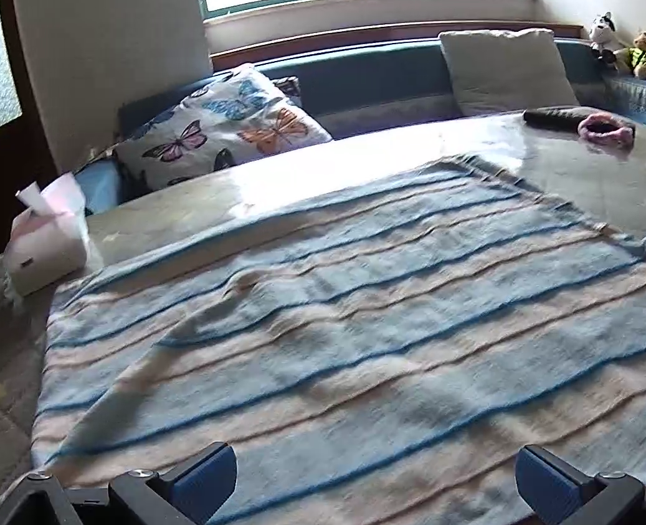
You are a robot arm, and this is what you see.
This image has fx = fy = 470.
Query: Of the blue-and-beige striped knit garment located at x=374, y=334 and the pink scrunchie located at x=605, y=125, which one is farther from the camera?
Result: The pink scrunchie lies farther out.
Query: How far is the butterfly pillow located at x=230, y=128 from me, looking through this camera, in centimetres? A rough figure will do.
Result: About 150 cm.
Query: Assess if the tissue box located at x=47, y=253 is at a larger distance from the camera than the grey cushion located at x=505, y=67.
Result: No.
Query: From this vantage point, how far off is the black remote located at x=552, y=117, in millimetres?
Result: 570 mm or so.
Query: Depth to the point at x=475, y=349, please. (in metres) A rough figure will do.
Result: About 0.22 m.
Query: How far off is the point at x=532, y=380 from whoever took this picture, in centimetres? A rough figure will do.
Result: Roughly 19 cm from the viewpoint.
